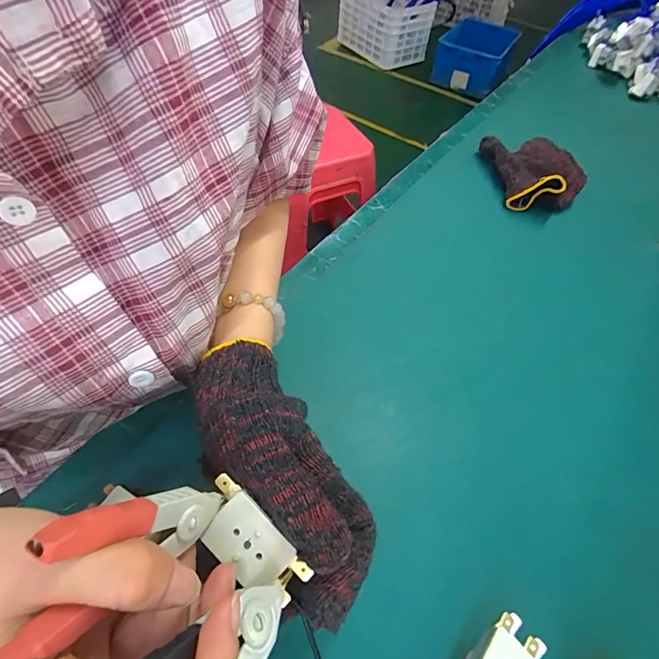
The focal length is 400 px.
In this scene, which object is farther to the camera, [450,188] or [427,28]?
[427,28]

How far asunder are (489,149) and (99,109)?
1.690 ft

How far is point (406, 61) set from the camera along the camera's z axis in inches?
85.34

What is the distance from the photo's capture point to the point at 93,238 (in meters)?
0.186

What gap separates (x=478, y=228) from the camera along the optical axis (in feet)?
2.751

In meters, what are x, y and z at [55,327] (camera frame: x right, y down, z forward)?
(-0.121, -0.001, 0.177)

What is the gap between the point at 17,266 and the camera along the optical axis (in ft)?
0.552

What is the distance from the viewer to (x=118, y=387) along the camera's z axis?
0.677ft

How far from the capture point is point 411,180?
0.544m

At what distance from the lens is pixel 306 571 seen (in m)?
0.179

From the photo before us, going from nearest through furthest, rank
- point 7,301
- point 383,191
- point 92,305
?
point 7,301, point 92,305, point 383,191

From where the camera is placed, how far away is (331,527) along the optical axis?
17.7cm

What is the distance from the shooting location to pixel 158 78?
16.0cm

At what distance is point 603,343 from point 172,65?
2.126ft

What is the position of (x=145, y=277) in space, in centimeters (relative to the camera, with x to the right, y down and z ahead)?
(-8.8, -2.5, 19.1)

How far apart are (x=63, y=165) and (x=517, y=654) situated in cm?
31.3

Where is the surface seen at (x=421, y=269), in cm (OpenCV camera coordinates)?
(21.0, -13.9, 91.6)

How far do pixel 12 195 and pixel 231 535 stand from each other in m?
0.168

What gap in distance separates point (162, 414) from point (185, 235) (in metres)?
0.191

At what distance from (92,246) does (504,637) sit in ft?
0.927

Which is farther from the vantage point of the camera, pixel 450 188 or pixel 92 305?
pixel 450 188

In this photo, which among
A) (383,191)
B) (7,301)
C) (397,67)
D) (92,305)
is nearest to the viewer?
(7,301)

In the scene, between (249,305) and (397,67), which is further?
(397,67)
